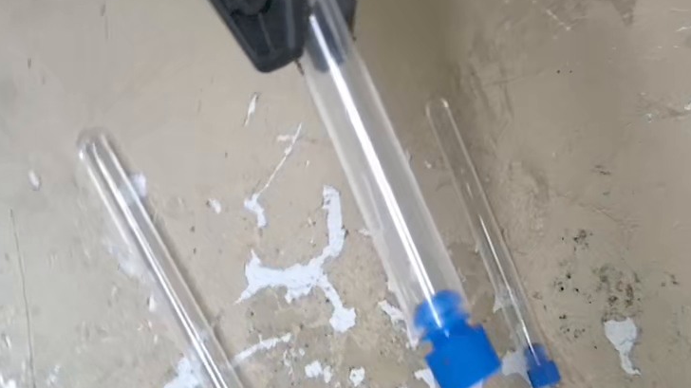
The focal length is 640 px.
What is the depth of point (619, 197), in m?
0.395
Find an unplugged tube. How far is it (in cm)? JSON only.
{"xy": [166, 278], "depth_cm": 30.3}
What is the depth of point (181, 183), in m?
0.319
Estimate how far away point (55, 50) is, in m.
0.322
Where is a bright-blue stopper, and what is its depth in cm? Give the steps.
Location: (448, 349)
Opposite edges: (428, 299), (476, 386)
Apparent size = sqrt((476 - 428)**2 + (386 - 299)**2) = 99 px
Real size ~ 2.1 cm
Depth = focal length * real size / apparent size = 640 * 2.1 / 99 = 13.6 cm
